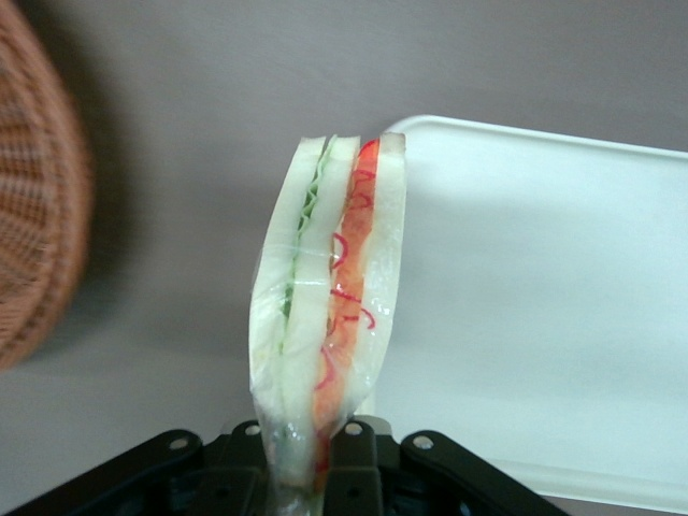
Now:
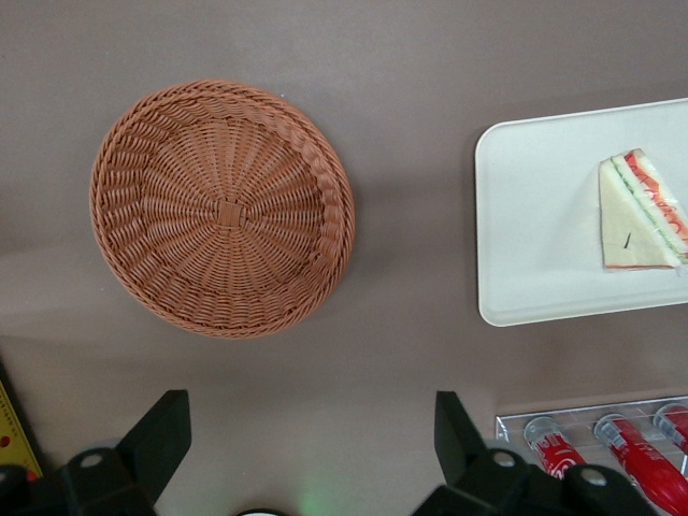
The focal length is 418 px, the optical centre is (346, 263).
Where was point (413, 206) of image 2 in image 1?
[252, 232]
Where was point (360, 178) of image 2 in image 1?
[162, 156]
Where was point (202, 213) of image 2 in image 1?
out of view
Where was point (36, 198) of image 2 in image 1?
out of view
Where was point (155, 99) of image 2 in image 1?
out of view
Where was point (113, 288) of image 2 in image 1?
out of view
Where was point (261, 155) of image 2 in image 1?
out of view
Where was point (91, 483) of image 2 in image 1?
on the gripper
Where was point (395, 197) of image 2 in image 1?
[221, 206]
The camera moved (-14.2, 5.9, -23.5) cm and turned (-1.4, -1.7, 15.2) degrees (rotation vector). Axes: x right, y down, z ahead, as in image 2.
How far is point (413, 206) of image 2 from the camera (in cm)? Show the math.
In image 1: (252, 232)
Lens distortion: small
Without the rotation = (252, 232) rotated by (1.4, 1.7, -15.2) degrees = (259, 246)
Disparity in x = 259 - 413 = -154 px
Pixels from centre = 259 - 346 = -87 px
Depth = (focal length × move right - pixels from centre × move ahead) / disparity = (418 × (-14.2) - (-87) × (-23.5)) / (-154) = (-5935.6 - 2044.5) / (-154) = -7980.1 / (-154) = 51.8 cm
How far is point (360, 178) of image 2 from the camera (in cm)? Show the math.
In image 1: (162, 156)
Lens distortion: small
Without the rotation = (162, 156) rotated by (1.4, 1.7, -15.2) degrees = (153, 197)
Disparity in x = 153 - 360 = -207 px
Pixels from centre = 153 - 346 = -193 px
Depth = (focal length × move right - pixels from centre × move ahead) / disparity = (418 × (-14.2) - (-193) × (-23.5)) / (-207) = (-5935.6 - 4535.5) / (-207) = -10471.1 / (-207) = 50.6 cm
